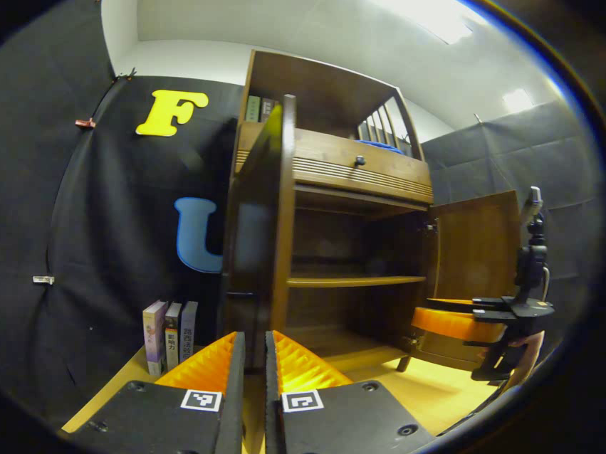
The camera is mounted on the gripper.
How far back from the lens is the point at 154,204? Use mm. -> ~687 mm
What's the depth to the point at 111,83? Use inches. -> ~23.4 in
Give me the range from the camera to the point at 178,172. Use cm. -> ~74.3 cm
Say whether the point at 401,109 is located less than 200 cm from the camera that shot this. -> yes
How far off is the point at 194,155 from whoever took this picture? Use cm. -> ~78.2 cm
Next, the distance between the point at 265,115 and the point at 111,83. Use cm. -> ~86.9 cm
